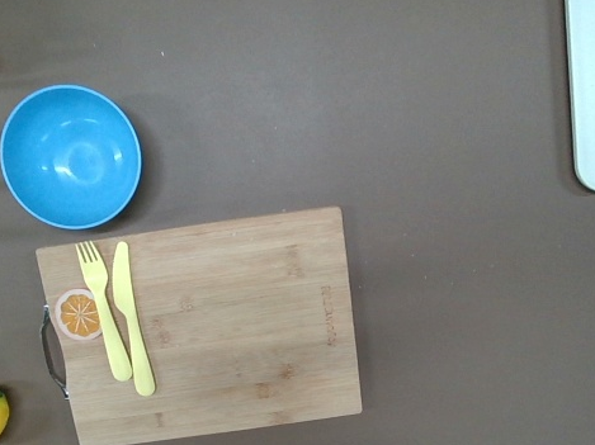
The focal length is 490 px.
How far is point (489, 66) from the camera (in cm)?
51.1
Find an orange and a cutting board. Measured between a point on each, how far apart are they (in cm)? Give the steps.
Orange: pixel (76, 315), depth ≈ 53.2 cm
Cutting board: pixel (244, 299), depth ≈ 53.5 cm
Difference in the image plane ≈ 18.2 cm
Depth difference = 53.5 - 53.2 = 0.3 cm
Distance = sqrt(difference in the image plane^2 + depth difference^2) = sqrt(18.2^2 + 0.3^2) = 18.2 cm
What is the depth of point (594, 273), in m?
0.55
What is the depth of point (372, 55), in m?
0.51
